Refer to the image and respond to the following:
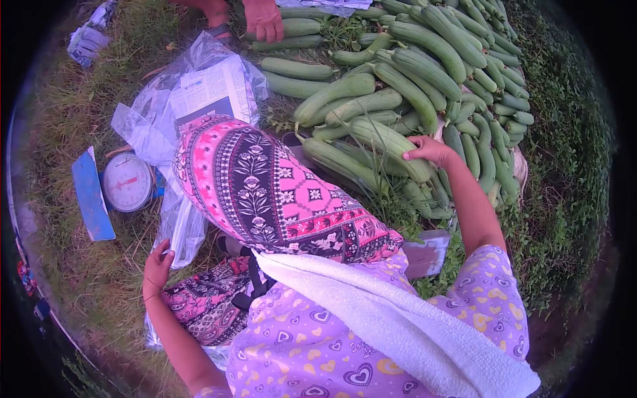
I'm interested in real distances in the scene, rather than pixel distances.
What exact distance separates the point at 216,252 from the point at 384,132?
0.676 m

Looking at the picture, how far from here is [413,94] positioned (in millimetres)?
431

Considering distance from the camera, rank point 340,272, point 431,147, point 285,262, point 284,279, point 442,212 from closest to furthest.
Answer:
point 340,272, point 284,279, point 285,262, point 431,147, point 442,212

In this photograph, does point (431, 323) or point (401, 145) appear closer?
point (431, 323)

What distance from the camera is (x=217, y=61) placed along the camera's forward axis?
18.02 inches

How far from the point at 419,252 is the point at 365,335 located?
526 millimetres

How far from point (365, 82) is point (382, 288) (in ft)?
1.603

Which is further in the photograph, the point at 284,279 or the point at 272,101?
the point at 272,101

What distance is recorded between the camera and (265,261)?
0.285 meters

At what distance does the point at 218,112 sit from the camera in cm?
52.0

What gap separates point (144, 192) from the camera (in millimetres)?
552

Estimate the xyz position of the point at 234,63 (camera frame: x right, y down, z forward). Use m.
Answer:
(-0.244, -0.408, 0.474)

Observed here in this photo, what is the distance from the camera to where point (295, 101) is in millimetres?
561

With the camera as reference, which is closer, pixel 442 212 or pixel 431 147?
pixel 431 147

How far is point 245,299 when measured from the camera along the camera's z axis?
0.289 meters

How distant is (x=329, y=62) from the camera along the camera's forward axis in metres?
0.516

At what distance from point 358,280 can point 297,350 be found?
0.094m

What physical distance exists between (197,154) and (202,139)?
18 mm

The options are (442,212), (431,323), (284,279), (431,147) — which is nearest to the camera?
(431,323)

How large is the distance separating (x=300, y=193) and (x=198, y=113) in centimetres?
49.4

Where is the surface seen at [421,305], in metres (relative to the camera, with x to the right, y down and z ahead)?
(0.090, 0.090, 0.141)

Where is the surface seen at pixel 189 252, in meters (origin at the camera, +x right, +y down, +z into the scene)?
(-0.423, 0.176, 0.573)

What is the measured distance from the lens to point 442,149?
39.7cm
